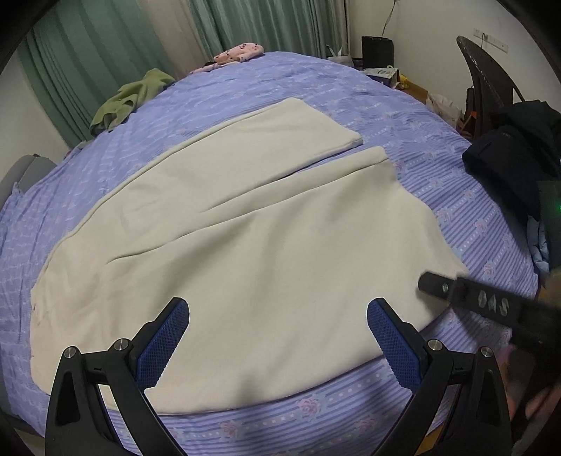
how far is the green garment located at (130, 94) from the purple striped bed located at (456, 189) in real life 144.4 cm
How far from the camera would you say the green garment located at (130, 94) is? 79.2 cm
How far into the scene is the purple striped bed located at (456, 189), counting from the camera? 24.2 cm
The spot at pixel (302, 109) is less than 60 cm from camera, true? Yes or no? Yes
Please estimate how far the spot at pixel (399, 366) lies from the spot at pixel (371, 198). 21.6 cm
